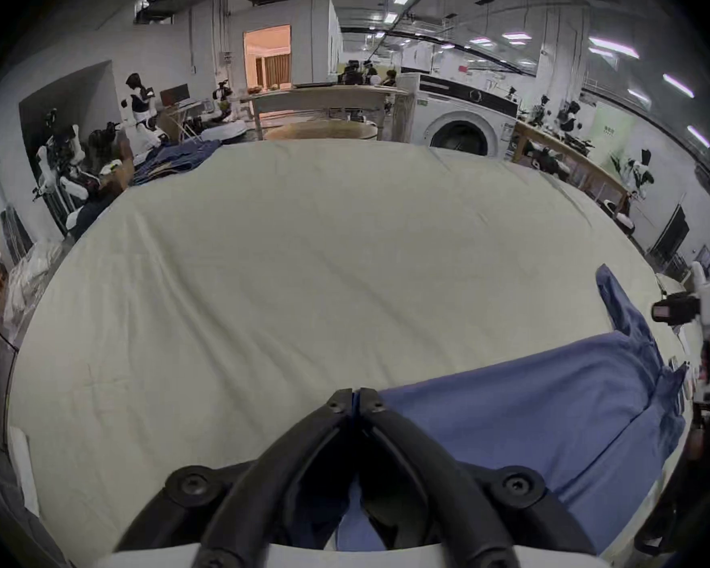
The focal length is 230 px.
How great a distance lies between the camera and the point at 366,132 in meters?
1.241

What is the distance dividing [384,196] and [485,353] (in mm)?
295

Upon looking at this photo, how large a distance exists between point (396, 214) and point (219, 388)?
0.322 m

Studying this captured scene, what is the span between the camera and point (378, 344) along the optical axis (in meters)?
0.201

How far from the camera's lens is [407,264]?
269mm

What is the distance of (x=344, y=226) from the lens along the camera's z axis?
310 mm

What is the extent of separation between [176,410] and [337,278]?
20.9 cm

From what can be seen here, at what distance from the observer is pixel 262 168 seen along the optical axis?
452 mm

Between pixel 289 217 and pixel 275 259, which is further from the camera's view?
pixel 289 217

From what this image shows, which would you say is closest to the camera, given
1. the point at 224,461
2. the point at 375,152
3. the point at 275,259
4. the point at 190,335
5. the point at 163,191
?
the point at 224,461

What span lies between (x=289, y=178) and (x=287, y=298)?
299 millimetres

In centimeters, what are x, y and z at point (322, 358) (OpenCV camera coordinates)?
(-2.7, 6.4, 18.8)

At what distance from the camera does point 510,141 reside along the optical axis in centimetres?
94.2

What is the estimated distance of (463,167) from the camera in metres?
0.547

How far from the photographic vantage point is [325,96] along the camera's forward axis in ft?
3.028

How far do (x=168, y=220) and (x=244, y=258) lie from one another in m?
0.221

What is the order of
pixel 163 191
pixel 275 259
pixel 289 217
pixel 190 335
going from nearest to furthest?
pixel 190 335 < pixel 275 259 < pixel 289 217 < pixel 163 191

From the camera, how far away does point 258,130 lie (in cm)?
117.6

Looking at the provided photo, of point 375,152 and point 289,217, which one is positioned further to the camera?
point 375,152

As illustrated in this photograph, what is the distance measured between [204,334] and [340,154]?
524 millimetres

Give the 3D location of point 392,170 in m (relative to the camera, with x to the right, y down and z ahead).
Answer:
(0.084, -0.254, 0.468)

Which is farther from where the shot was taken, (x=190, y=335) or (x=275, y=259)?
(x=275, y=259)

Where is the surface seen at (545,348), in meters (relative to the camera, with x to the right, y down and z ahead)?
(0.222, 0.073, 0.200)
